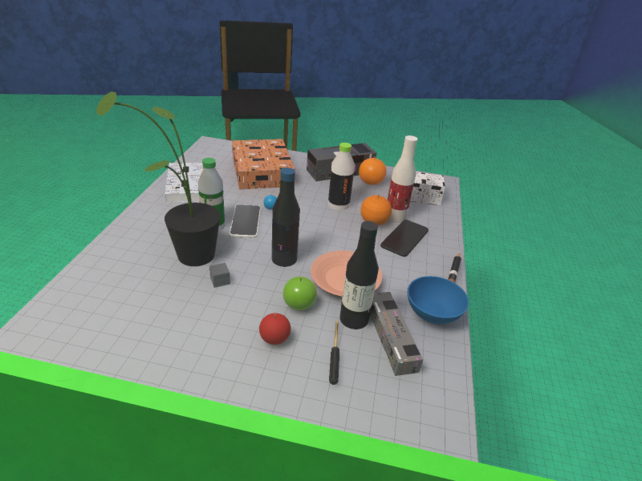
**Which is closer to where the photo was taken from, the phone at (404, 238) or the spot at (174, 224)? Answer in a sentence.**
Between the phone at (404, 238) and the spot at (174, 224), the one that comes first in depth is the spot at (174, 224).

**Find the distance between the spot at (323, 157) and the camera. Roughly is fine. Answer in a sentence.**
The spot at (323, 157) is at a depth of 1.40 meters.

**As seen in the photo, which lies farther from the camera: the bottle at (341, 179) or the bowl at (437, 299)? Answer in a sentence.**
In terms of distance to the camera, between the bottle at (341, 179) and the bowl at (437, 299) the larger belongs to the bottle.

**What's the as-the-crow-flies distance from the bowl at (437, 299) to the phone at (404, 238)? Roughly is fine. Answer in a sentence.**
Taking depth into account, the bowl at (437, 299) and the phone at (404, 238) are 0.22 meters apart.

**The spot at (159, 256) or the spot at (359, 180), farther from camera? Answer in a sentence.**
Comparing the spot at (159, 256) with the spot at (359, 180), the object at greater depth is the spot at (359, 180).

**dist the box at (428, 188) to the bottle at (341, 179)? Roughly is fine. Answer in a sentence.**
A string stretched from the box at (428, 188) to the bottle at (341, 179) would measure 0.27 meters.

**Who is nearer to the camera, the box at (428, 188) or the spot at (67, 274)? Answer in a sentence.**
Between the box at (428, 188) and the spot at (67, 274), the lens is nearest to the spot at (67, 274).

**What's the additional depth of the spot at (331, 259) compared with the spot at (431, 345)? Roughly is fine. Answer in a sentence.**
With the spot at (431, 345) set to zero depth, the spot at (331, 259) sits at 0.17 meters.

